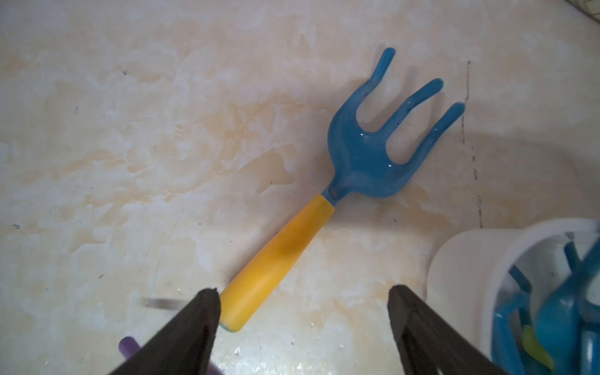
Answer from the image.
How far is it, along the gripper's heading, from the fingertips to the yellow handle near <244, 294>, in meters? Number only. 0.030
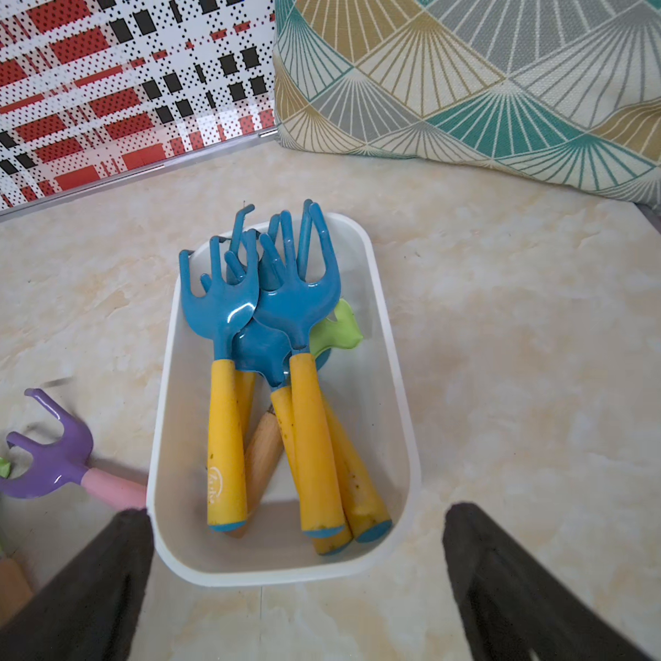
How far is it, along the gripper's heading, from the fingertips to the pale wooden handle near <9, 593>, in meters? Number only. 0.092
